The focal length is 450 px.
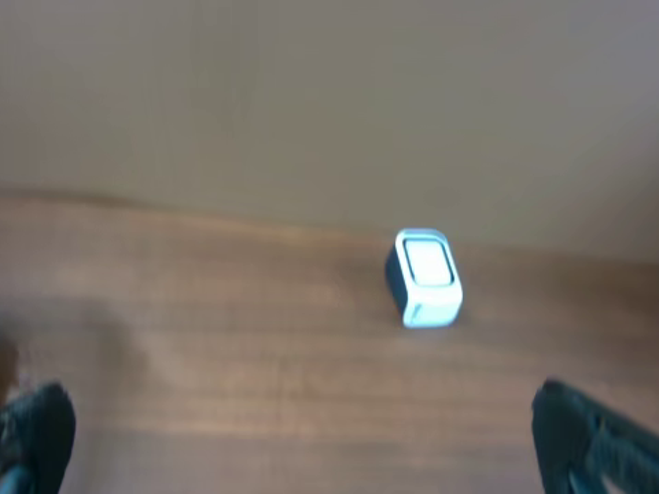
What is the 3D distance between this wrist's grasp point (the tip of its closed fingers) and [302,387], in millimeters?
471

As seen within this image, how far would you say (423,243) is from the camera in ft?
2.207

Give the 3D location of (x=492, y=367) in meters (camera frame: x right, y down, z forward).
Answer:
(0.227, 0.169, 0.636)

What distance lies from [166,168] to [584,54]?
62.1 centimetres

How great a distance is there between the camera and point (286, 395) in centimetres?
53.2

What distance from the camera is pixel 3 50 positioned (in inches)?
21.49

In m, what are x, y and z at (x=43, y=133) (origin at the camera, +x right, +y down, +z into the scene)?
(-0.419, -0.166, 0.626)

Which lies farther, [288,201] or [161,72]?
[288,201]

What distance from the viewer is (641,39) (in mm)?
616

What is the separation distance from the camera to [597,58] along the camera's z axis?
630mm

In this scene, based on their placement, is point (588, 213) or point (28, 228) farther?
point (588, 213)

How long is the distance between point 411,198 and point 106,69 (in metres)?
0.499

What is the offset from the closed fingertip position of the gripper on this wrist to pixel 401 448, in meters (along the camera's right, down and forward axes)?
(0.088, 0.197, 0.419)

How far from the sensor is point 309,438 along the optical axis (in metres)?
0.498

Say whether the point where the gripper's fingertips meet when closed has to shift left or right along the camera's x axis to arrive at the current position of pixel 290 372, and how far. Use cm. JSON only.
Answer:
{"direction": "left", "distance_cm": 4.4}

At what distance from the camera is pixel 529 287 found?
788 mm

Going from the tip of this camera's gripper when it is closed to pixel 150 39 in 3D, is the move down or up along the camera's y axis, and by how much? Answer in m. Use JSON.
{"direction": "up", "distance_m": 0.300}

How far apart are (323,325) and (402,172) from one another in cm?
28.4

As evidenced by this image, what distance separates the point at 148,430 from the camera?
0.464 m

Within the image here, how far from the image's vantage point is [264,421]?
50.0cm

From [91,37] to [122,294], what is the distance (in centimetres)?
33.4

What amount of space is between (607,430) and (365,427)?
0.484 m

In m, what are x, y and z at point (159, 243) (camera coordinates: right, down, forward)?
(-0.263, -0.005, 0.676)

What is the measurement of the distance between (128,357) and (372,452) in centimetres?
30.7

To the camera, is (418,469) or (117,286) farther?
(117,286)

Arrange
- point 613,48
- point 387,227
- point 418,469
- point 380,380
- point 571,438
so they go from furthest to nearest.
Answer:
point 387,227, point 613,48, point 380,380, point 418,469, point 571,438

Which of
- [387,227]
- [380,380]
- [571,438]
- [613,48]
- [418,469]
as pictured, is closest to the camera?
[571,438]
